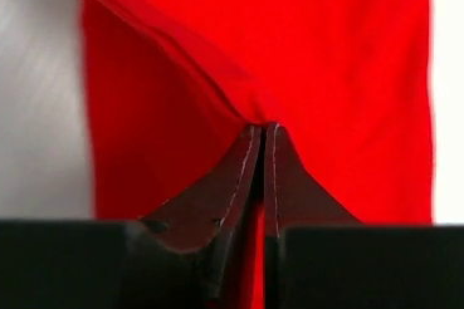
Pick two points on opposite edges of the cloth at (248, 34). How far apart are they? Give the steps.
True size ≈ 16.0 cm
Edge pixels: (82, 26), (428, 44)
Size in pixels = √((428 - 82)² + (44 - 26)²) = 346 px
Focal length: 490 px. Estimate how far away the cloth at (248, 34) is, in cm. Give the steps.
Depth = focal length × true size / size in pixels = 490 × 16.0 / 346 = 22.7 cm
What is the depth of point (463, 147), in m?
0.276
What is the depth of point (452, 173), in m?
0.272
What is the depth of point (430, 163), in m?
0.234
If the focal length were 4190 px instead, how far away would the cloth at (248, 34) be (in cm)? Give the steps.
Depth = focal length × true size / size in pixels = 4190 × 16.0 / 346 = 193.8 cm
